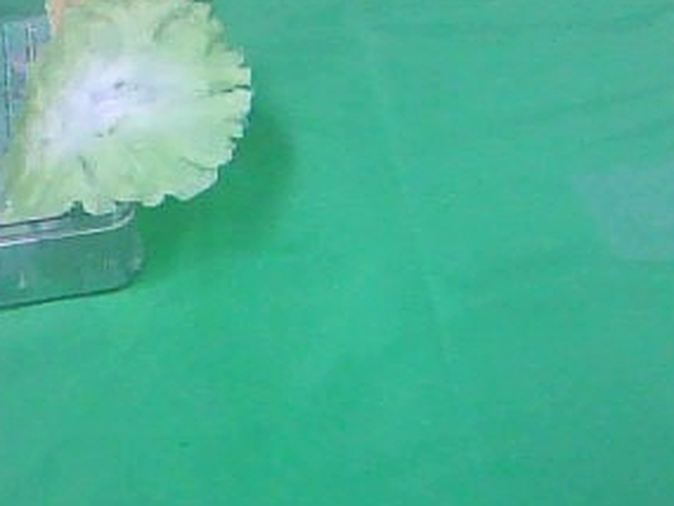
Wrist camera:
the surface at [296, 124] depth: 20.0 inches.
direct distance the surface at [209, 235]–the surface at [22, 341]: 3.3 inches.
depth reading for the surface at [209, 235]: 18.3 inches.
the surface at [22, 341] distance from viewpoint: 16.9 inches.
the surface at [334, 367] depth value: 16.8 inches.
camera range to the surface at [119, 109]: 17.1 inches.
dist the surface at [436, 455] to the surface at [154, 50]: 7.3 inches.
